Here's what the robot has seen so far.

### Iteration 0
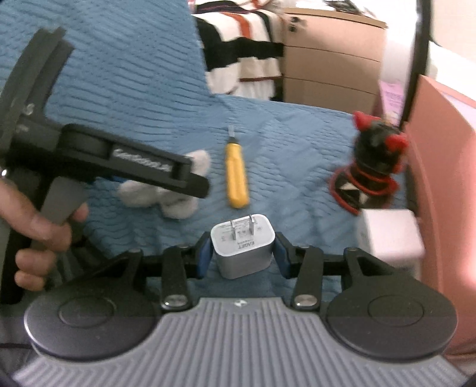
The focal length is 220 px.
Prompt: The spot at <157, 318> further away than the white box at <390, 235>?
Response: nope

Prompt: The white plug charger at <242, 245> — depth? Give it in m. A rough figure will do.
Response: ~0.12 m

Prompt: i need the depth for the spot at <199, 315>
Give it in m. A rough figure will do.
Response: ~0.05 m


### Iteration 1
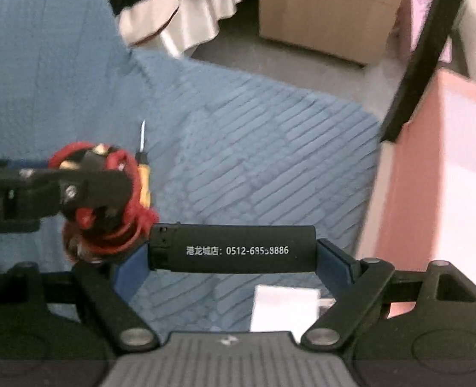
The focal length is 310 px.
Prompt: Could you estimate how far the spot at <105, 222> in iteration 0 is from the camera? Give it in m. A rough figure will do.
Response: ~0.22 m

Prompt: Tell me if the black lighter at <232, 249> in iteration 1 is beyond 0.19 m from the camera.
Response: nope

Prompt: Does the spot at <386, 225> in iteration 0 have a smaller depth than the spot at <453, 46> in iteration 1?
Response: yep

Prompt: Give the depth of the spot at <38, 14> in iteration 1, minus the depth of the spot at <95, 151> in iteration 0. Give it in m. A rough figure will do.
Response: 0.16 m

